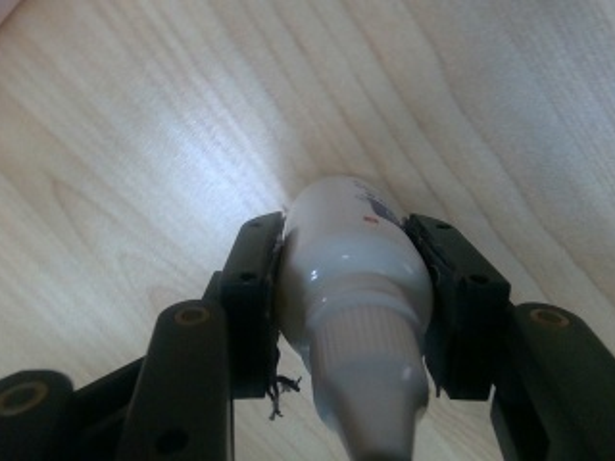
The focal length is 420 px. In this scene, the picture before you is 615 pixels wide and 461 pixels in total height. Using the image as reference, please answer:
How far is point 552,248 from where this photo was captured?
12.8 cm

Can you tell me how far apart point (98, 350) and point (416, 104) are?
0.137m

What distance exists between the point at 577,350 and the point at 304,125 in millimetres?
86

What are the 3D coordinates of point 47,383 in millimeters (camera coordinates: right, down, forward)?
(-36, 21, 57)

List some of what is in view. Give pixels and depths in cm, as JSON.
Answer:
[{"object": "small white bottle", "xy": [358, 279], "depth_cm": 7.5}, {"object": "worktop", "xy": [91, 193], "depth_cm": 13.1}]

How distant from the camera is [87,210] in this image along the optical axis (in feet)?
0.438

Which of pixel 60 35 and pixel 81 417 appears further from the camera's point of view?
pixel 60 35

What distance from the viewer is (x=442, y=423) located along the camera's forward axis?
15.2 centimetres

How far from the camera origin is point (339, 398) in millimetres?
61

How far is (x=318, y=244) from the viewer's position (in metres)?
0.079

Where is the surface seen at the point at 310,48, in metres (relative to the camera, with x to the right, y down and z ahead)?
(0.001, -0.049, 0.113)

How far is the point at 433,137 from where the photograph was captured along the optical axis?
11.9 centimetres

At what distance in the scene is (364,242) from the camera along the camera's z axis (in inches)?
3.07

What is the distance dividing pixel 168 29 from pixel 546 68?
0.337 ft

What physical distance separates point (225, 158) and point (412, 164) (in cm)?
5.5

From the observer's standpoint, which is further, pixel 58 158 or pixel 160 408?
pixel 58 158

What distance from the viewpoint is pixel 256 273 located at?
0.253 ft
